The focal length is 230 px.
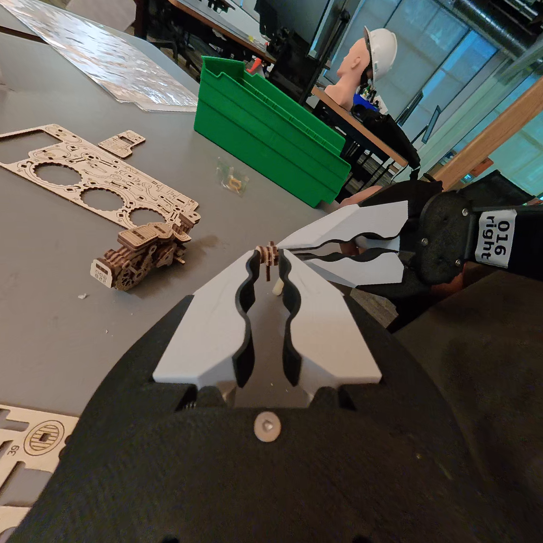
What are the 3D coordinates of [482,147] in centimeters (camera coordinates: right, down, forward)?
(182.0, -106.9, 196.4)

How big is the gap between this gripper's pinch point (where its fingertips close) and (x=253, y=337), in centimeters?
9.5

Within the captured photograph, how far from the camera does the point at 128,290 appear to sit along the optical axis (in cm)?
17.9

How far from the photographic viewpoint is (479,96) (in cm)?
400.0

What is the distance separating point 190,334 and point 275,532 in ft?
0.174

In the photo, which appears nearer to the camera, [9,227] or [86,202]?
[9,227]

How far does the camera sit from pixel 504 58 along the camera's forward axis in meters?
4.055

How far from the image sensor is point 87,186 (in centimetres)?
21.5

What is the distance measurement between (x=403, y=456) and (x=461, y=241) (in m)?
0.194

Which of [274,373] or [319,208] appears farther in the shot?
[319,208]

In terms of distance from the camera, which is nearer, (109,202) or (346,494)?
(346,494)

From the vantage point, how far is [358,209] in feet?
0.520

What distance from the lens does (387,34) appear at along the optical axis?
1.206 meters

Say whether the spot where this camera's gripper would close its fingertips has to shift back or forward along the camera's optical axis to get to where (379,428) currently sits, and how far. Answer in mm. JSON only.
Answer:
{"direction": "back", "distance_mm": 103}

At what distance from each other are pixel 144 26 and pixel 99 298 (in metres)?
2.621

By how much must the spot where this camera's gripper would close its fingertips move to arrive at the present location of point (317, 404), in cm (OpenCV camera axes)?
(1.2, 4.8, -9.5)

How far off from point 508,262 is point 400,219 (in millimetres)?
75

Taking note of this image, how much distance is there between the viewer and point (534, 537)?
0.115 meters

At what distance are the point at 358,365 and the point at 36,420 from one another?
0.520 feet

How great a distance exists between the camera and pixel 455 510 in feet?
0.130

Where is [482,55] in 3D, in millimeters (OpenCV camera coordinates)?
(3909, -3992, 4212)

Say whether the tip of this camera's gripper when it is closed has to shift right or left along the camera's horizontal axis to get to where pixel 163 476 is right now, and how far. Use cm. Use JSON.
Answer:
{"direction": "left", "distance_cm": 2.0}

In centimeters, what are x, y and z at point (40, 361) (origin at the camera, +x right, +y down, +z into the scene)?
(-13.2, 5.1, 13.0)

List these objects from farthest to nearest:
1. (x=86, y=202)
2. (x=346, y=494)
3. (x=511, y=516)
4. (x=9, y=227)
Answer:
(x=86, y=202) > (x=9, y=227) > (x=511, y=516) > (x=346, y=494)

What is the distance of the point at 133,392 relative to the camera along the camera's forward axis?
0.060 m

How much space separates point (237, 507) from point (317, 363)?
0.037m

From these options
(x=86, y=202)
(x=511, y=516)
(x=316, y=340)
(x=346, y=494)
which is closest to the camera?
(x=346, y=494)
